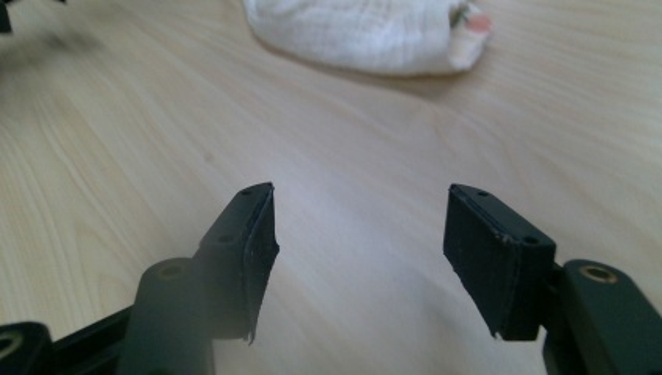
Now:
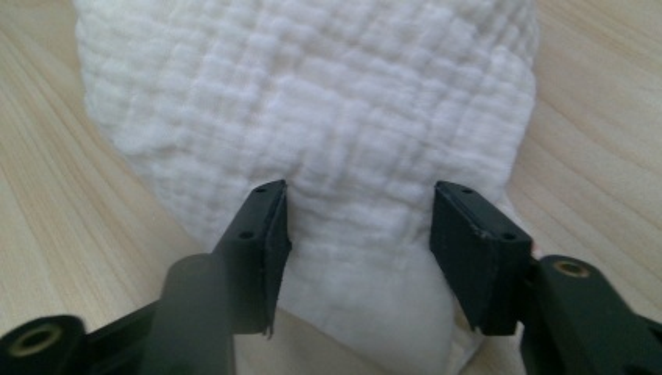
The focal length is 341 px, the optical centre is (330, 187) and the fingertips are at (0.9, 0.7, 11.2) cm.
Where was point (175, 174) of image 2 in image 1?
[307, 18]
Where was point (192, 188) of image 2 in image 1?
[316, 20]
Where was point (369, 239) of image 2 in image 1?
[408, 13]
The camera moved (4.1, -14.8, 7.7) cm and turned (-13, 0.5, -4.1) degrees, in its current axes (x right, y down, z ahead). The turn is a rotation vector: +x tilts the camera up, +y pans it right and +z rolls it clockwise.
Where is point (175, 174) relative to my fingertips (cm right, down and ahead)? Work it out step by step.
In image 1: (307, 18)
Lens distortion: small
Without the rotation = (307, 18) rotated by (13, -0.5, 4.1) degrees = (317, -94)
Parallax in y = -94 - 174 = -268 px
Pixels from centre = -94 - 187 = -281 px
Depth = (focal length × move down - pixels from centre × move ahead) / parallax = (341 × (-14.8) - (-281) × 7.7) / (-268) = (-5046.8 - (-2163.7)) / (-268) = -2883.1 / (-268) = 10.8 cm
Right of the camera = (x - centre x) × depth / focal length = (175 - 330) × 10.8 / 341 = -4.9 cm
Down from the camera = (y - centre y) × depth / focal length = (174 - 187) × 10.8 / 341 = -0.4 cm
From the fingertips = (right, down, depth) - fingertips = (-4.9, -0.4, 10.8) - (0.9, 0.7, 11.2) = (-5.8, -1.1, -0.4) cm
Between the fingers? no
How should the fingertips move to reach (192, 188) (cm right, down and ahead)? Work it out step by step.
In image 1: (316, 20)
Lens distortion: small
Without the rotation = (316, 20) rotated by (13, -0.5, 4.1) degrees = (328, -91)
Parallax in y = -91 - 188 = -279 px
Pixels from centre = -91 - 187 = -278 px
Depth = (focal length × move down - pixels from centre × move ahead) / parallax = (341 × (-14.8) - (-278) × 7.7) / (-279) = (-5046.8 - (-2140.6)) / (-279) = -2906.2 / (-279) = 10.4 cm
Right of the camera = (x - centre x) × depth / focal length = (192 - 330) × 10.4 / 341 = -4.2 cm
Down from the camera = (y - centre y) × depth / focal length = (188 - 187) × 10.4 / 341 = 0.0 cm
From the fingertips = (right, down, depth) - fingertips = (-4.2, 0.0, 10.4) - (0.9, 0.7, 11.2) = (-5.1, -0.7, -0.8) cm
Between the fingers? no
